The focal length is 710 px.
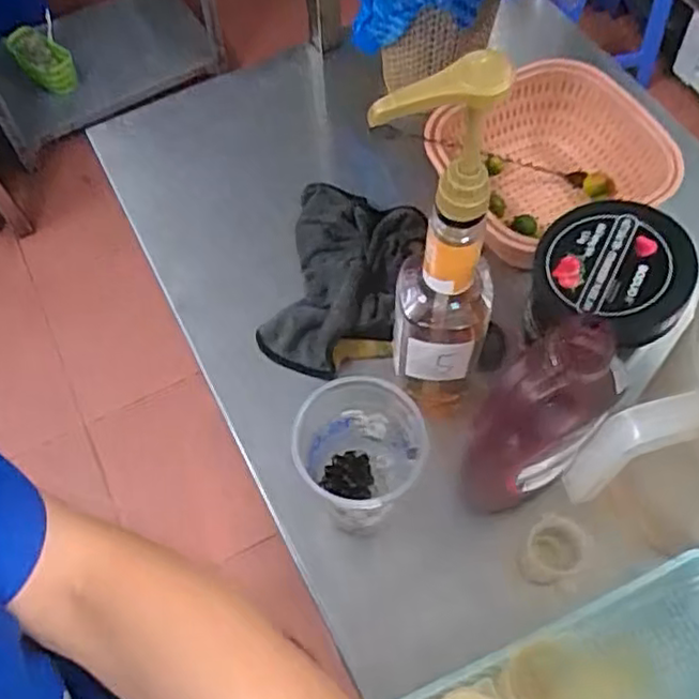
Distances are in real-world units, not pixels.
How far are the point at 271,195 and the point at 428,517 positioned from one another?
0.42 m

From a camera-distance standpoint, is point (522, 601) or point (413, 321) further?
point (522, 601)

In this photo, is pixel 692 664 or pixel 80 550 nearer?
pixel 80 550

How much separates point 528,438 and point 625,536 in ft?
0.70

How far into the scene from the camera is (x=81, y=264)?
1798 mm

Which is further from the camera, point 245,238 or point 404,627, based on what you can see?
point 245,238

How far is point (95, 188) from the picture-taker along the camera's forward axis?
1816mm

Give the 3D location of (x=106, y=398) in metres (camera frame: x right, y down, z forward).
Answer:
(-0.644, 0.129, 1.864)

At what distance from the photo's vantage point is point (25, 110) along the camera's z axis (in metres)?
1.70

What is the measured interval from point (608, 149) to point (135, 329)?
1425 mm

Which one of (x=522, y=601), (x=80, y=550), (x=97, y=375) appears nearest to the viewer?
(x=80, y=550)

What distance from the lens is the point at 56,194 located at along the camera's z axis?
1.79 metres

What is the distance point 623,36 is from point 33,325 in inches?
67.79

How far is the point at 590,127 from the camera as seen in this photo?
75.1 cm

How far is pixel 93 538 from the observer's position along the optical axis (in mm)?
356

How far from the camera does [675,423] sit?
0.42 meters

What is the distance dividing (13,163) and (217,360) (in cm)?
137.9

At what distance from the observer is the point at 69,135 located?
68.27 inches

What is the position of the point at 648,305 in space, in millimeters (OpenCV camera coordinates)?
(223, -33, 541)

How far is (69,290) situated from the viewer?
181.0 centimetres

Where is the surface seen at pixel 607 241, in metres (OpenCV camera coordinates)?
(0.204, -0.086, 0.569)

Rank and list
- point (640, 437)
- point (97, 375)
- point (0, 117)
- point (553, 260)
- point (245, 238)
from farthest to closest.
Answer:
point (97, 375) → point (0, 117) → point (245, 238) → point (553, 260) → point (640, 437)

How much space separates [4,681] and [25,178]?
1725 mm
